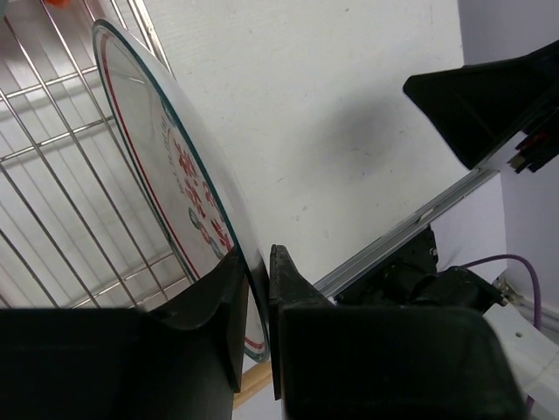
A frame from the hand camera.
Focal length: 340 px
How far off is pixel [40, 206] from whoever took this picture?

Maybe 0.283 meters.

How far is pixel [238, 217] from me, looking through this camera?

I'd estimate 0.127 meters.

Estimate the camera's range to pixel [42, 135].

About 0.272 meters from the camera.

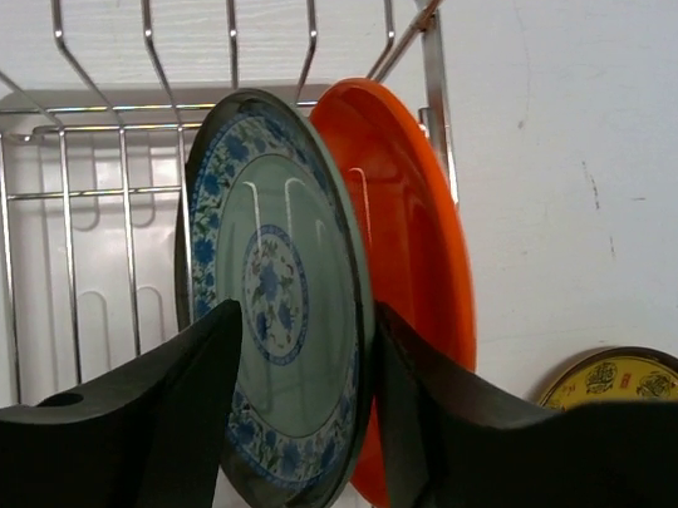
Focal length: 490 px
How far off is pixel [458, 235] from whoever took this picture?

Maybe 0.116 meters.

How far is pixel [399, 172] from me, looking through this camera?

I'd estimate 0.137 meters.

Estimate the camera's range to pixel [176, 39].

About 0.273 meters from the camera.

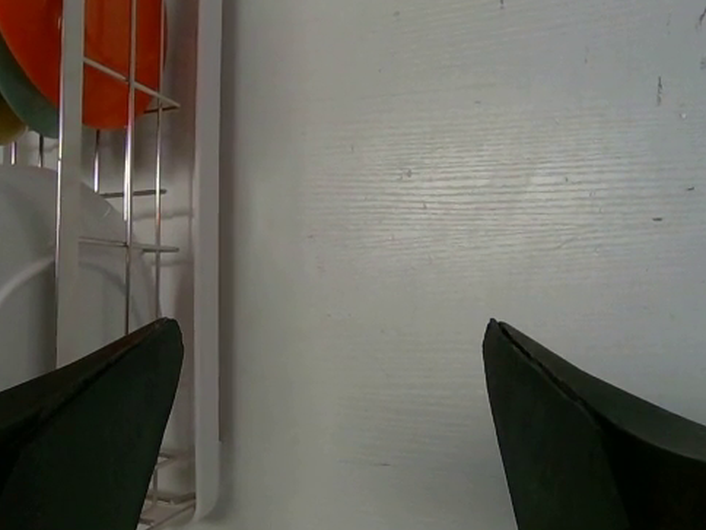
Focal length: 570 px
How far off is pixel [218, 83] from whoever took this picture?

Maybe 0.375 meters.

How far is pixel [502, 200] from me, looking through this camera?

I'd estimate 0.329 meters.

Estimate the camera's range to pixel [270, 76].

About 0.386 meters from the camera.

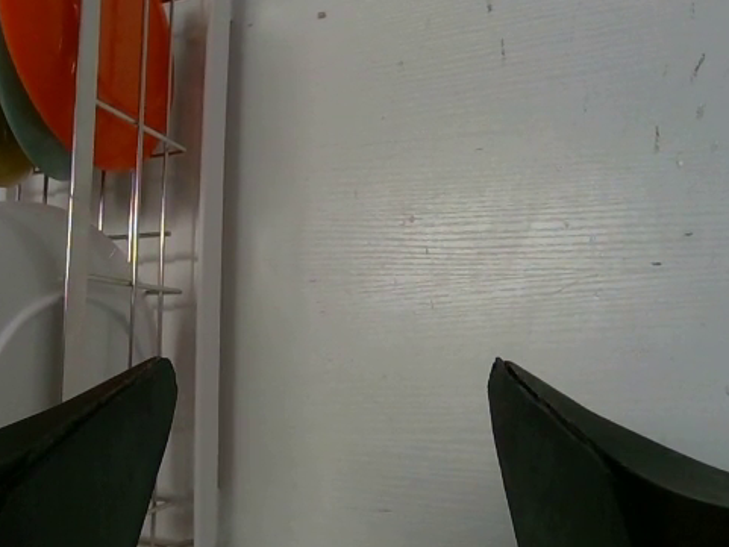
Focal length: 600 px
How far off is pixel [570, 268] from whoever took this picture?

Maybe 0.335 meters.

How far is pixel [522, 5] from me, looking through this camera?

I'd estimate 0.363 meters.

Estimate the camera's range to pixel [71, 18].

About 0.287 meters from the camera.

